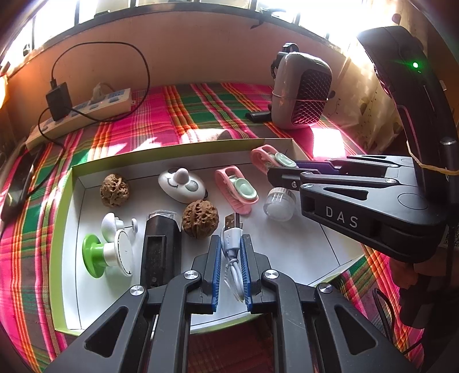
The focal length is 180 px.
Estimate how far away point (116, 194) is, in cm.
12.6
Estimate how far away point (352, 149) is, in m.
0.286
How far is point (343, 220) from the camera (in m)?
0.070
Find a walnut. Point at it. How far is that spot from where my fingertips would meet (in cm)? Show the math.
Where the fingertips would meet: pixel (229, 241), depth ~ 13.1 cm
Walnut: pixel (200, 220), depth ~ 12.4 cm
Ahead = object depth - fingertip depth = 12.4 - 13.1 = -0.7 cm
Right of the fingertips ~ -2.1 cm
Down from the fingertips ~ -1.7 cm
Total distance = sqrt(ahead**2 + right**2 + down**2) = sqrt((-0.7)**2 + (-2.1)**2 + (-1.7)**2) = 2.8 cm
